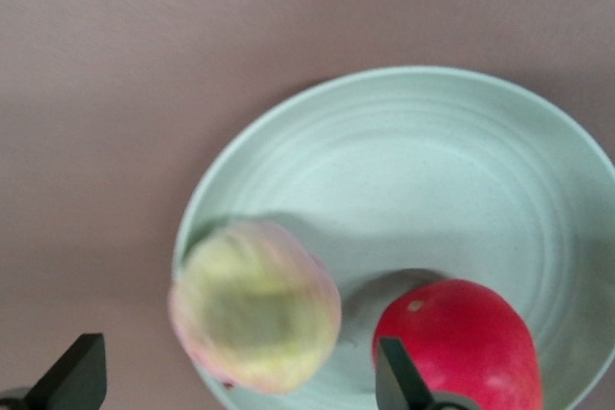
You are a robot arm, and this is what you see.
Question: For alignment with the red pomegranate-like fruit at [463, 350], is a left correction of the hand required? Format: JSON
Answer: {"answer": false}

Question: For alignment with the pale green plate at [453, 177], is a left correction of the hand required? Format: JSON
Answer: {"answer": false}

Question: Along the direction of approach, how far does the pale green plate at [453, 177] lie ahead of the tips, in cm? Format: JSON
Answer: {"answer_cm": 7.9}

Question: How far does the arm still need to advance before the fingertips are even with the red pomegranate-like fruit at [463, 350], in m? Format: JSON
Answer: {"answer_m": 0.030}

